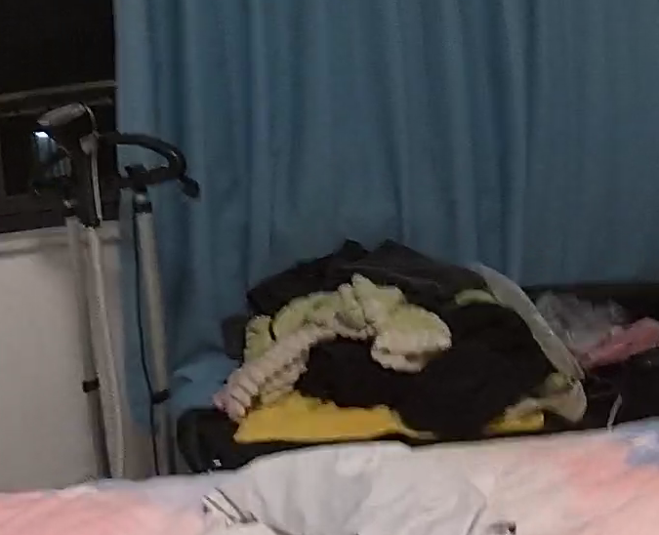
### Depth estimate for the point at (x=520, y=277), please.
6.6 ft.

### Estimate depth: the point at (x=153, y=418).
5.0 ft.

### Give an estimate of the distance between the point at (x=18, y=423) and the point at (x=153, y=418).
1.8 ft.

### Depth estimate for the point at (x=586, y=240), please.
6.7 ft.

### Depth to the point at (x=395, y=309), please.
5.3 ft.

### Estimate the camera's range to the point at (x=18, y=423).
5.9 ft.

